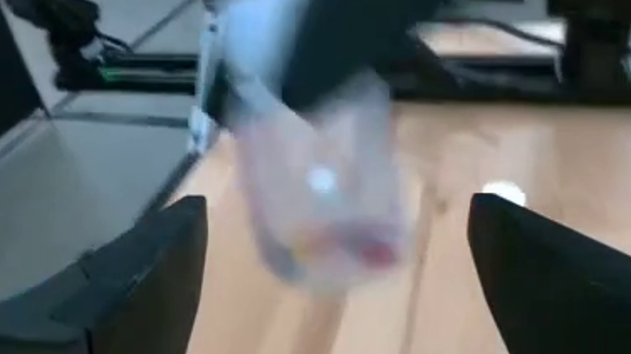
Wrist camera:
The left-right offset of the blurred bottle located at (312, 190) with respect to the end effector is 0.5 cm left.
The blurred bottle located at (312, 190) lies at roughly 11.2 cm from the camera.
